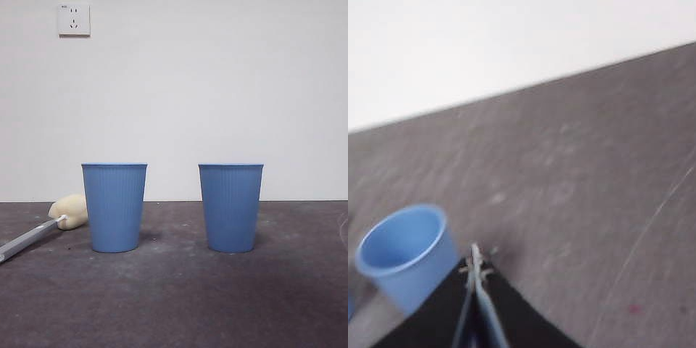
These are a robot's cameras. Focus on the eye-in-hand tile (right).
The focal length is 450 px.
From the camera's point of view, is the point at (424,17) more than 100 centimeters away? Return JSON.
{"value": false}
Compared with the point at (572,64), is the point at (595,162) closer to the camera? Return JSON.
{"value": true}
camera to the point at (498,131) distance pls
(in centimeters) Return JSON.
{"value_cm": 72.2}
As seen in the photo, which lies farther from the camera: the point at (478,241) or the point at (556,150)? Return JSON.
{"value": "point at (556,150)"}
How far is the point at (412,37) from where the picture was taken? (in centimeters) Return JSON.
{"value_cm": 79.7}
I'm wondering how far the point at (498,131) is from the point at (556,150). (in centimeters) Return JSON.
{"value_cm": 13.5}
